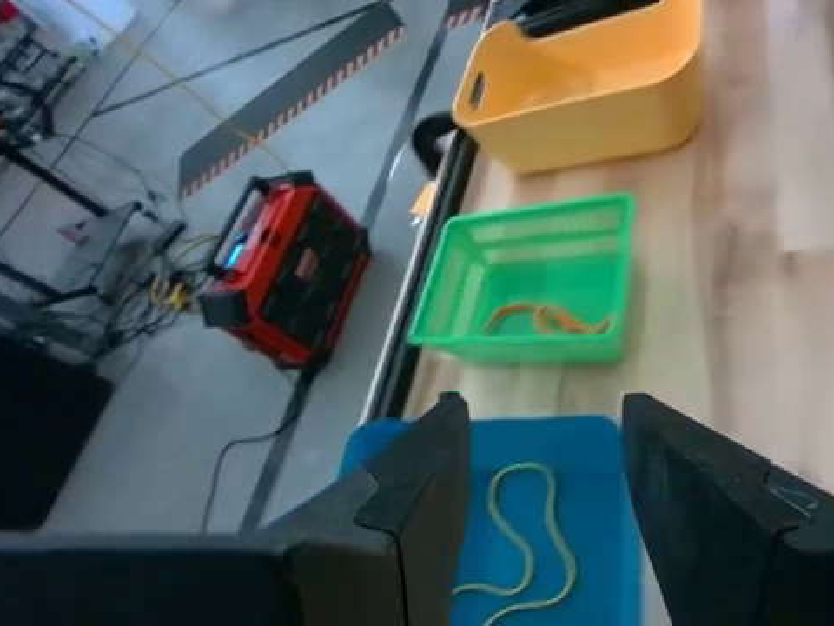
Comparing the green basket at 536,254 with the blue basket at 574,444, the object farther away from the gripper's fingertips is the green basket.
Along the image's vertical axis, the yellow basket at 582,110 is displaced from the blue basket at 574,444 in this direction: up.
To be in the horizontal centre of the wrist-camera image, the yellow basket at 582,110 would need to be nudged to the left.
